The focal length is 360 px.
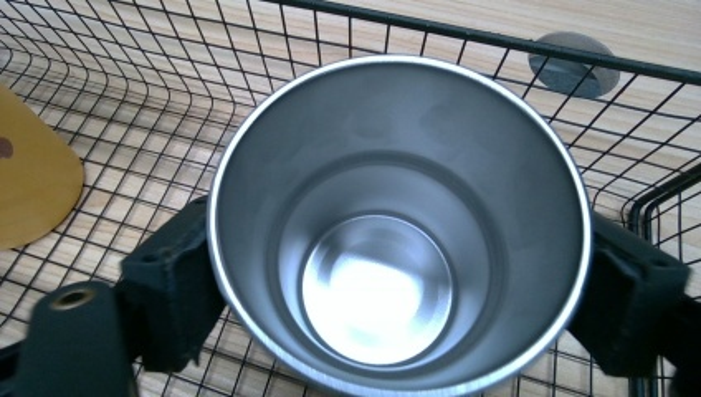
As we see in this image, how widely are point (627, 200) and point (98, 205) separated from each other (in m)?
0.250

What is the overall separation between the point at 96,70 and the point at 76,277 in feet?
0.385

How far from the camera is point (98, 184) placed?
0.177 meters

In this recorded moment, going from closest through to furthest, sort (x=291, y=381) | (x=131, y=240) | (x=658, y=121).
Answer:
(x=291, y=381), (x=131, y=240), (x=658, y=121)

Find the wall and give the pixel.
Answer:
(400,114)

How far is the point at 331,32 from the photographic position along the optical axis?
0.217 metres

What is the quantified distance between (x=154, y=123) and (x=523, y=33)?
0.709ft

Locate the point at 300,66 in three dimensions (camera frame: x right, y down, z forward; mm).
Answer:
(-28, -76, 207)

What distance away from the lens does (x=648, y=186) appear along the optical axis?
0.165 metres

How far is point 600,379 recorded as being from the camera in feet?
0.448

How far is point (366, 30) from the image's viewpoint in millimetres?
216

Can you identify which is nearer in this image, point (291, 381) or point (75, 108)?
point (291, 381)

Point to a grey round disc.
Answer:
(572, 73)

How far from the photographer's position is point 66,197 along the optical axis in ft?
0.535

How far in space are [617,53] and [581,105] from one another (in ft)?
0.150

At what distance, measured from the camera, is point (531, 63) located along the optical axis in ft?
0.667

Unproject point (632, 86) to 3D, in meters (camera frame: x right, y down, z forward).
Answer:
(0.154, -0.061, 0.193)

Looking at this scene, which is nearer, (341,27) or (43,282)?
(43,282)

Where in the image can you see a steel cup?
(395, 215)

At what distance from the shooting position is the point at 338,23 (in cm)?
21.9
